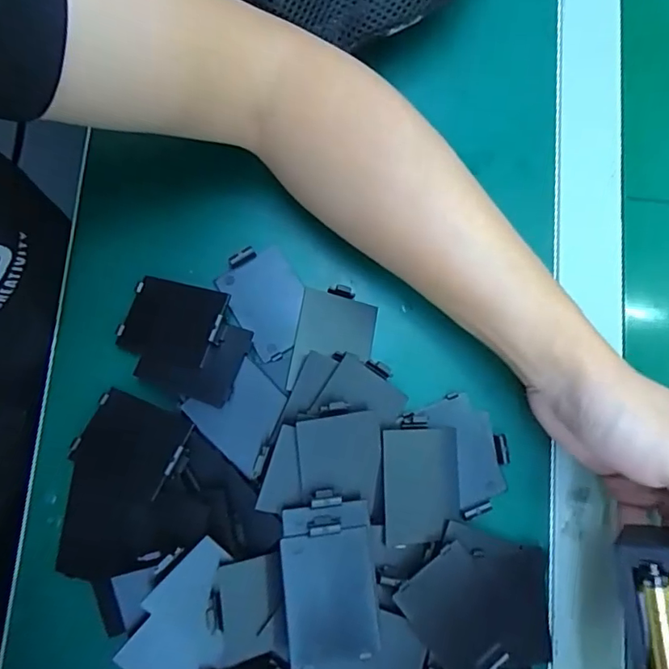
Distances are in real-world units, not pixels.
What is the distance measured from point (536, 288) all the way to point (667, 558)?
131 mm

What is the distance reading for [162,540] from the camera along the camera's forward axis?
0.907 feet

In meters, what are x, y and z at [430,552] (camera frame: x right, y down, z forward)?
(0.052, 0.118, 0.278)

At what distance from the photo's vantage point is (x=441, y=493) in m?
0.287

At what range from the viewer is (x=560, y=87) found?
32.8cm

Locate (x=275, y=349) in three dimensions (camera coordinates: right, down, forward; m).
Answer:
(-0.035, 0.009, 0.304)

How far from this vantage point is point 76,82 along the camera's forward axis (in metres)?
0.223

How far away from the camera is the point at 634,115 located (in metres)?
1.021

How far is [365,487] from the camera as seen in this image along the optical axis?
27.4cm

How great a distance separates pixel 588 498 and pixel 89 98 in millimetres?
328

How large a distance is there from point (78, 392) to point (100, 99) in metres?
0.160

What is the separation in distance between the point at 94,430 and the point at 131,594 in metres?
0.090

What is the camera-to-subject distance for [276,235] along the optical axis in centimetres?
31.3

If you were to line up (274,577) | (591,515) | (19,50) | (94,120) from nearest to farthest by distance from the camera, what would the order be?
1. (19,50)
2. (94,120)
3. (274,577)
4. (591,515)

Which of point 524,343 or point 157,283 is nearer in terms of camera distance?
point 524,343

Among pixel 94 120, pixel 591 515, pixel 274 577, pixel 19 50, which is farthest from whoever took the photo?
pixel 591 515

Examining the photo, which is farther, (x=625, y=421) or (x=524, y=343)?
(x=524, y=343)

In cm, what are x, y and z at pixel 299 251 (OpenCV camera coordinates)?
(-2.1, -5.0, 31.2)

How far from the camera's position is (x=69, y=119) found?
23.6cm

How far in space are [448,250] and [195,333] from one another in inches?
5.75

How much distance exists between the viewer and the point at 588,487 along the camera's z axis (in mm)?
293

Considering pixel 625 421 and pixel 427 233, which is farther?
pixel 427 233

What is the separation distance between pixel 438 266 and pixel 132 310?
17.9 centimetres
